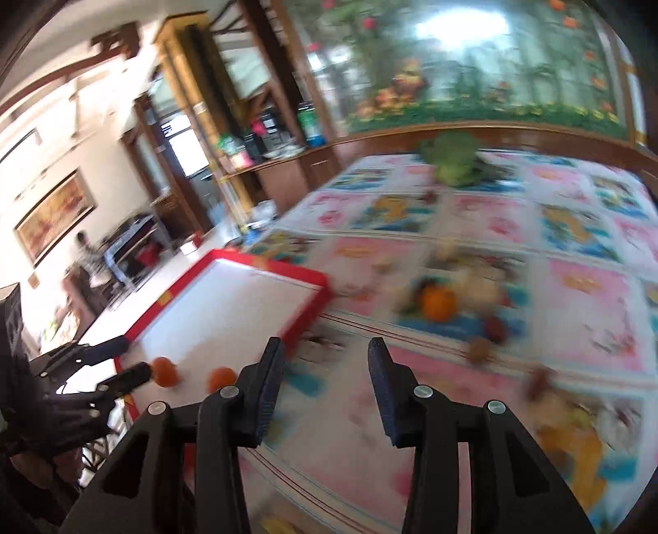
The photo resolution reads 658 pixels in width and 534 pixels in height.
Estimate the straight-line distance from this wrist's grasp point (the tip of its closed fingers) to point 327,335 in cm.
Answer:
11.1

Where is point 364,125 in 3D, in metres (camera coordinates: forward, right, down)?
(1.253, 0.222, -0.869)

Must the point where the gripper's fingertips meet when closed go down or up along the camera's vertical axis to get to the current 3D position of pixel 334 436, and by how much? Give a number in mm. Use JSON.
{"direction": "down", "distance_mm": 78}

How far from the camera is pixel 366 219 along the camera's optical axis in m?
0.392

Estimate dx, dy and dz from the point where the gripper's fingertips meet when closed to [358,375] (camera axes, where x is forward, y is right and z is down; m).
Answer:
(0.064, 0.025, 0.042)

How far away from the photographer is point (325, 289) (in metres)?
0.259

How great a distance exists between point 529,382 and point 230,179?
227.2 cm

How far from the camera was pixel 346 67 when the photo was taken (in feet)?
3.484

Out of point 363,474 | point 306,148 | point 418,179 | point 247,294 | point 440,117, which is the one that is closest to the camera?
point 363,474

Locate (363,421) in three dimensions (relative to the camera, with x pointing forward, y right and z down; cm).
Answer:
(16.0, 2.7, 10.3)

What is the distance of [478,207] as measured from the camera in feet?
1.033

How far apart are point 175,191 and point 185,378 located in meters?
3.755

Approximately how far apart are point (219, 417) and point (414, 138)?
1384 mm

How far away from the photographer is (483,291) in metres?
0.207

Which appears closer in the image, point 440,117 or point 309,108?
point 440,117

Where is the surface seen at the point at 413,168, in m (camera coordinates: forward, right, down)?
(0.509, 0.196, -0.247)

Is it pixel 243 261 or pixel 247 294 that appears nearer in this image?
pixel 247 294

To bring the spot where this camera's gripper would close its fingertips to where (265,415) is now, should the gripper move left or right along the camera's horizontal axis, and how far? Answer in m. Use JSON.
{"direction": "left", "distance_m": 0.021}

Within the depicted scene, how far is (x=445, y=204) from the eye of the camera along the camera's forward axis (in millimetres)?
352

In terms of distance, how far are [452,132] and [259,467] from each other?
51.7 centimetres

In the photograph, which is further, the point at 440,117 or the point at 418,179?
the point at 440,117

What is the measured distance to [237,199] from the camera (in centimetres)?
211.3

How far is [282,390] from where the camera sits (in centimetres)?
20.4

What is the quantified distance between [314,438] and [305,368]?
6.8cm

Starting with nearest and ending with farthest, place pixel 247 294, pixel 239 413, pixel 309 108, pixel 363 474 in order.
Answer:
1. pixel 239 413
2. pixel 363 474
3. pixel 247 294
4. pixel 309 108

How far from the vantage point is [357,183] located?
0.532 metres

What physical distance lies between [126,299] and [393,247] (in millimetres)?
3840
